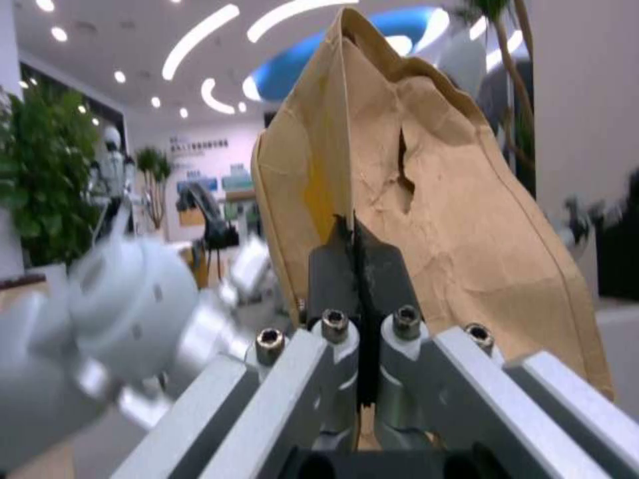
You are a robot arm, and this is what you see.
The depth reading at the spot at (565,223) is one hundred two centimetres.
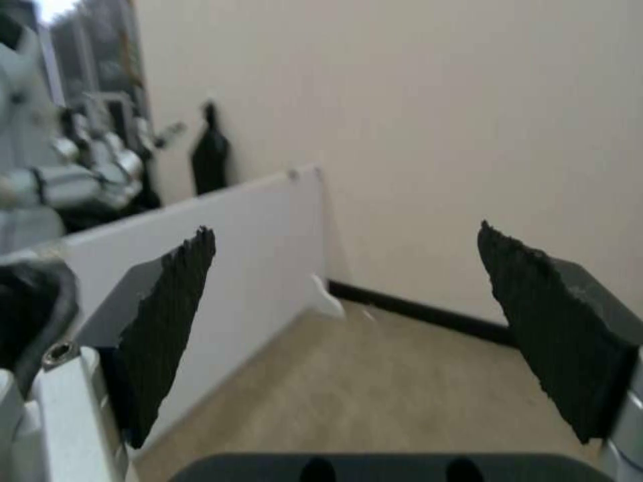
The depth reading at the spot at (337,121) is one hundred seventeen centimetres.
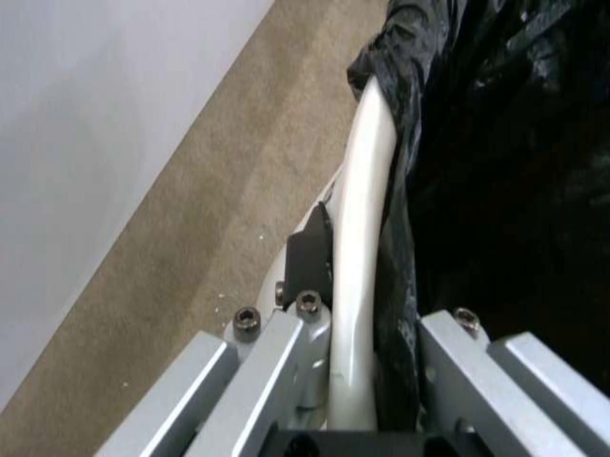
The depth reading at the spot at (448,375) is eight centimetres.
